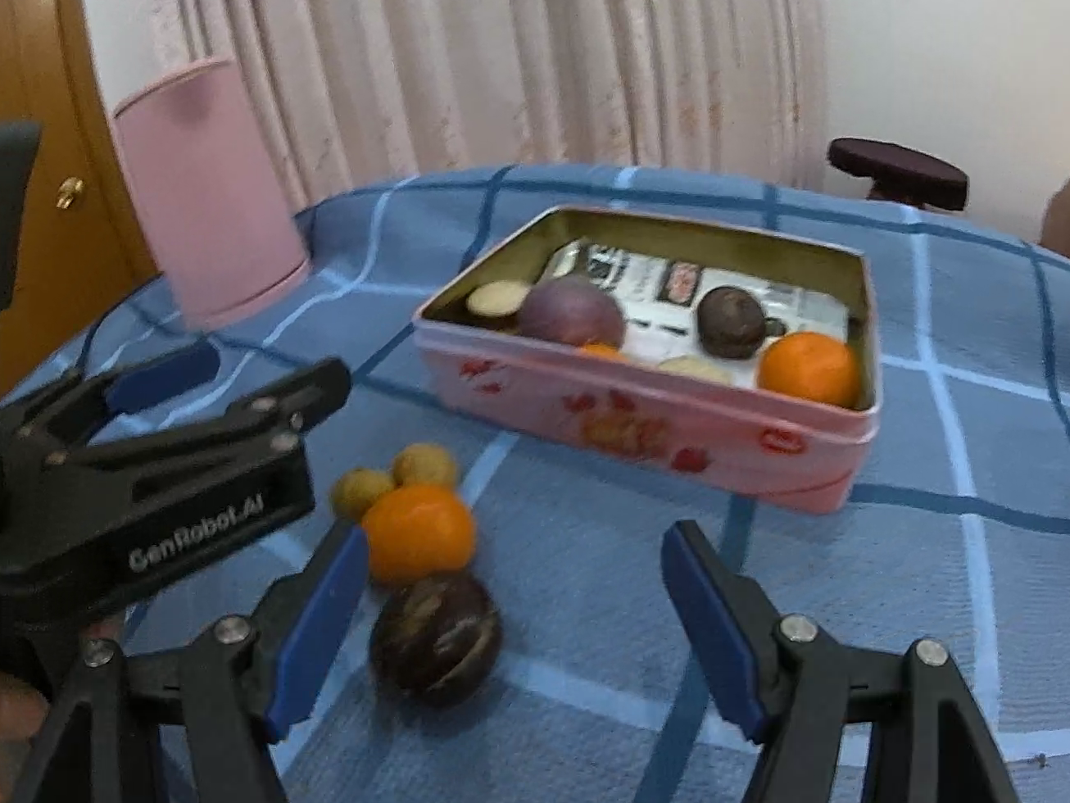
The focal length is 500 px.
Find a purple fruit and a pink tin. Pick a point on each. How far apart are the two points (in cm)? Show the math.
Purple fruit: at (568, 310), depth: about 21.8 cm
Pink tin: at (759, 443), depth: about 16.0 cm
Difference across the image: about 8.2 cm
Depth difference = 21.8 - 16.0 = 5.8 cm
Distance = sqrt(difference across the image^2 + depth difference^2) = sqrt(8.2^2 + 5.8^2) = 10.0 cm
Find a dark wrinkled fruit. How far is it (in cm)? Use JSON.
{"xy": [436, 639], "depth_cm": 12.3}
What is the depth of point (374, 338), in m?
0.316
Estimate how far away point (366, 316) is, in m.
0.344
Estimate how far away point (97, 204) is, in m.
0.751
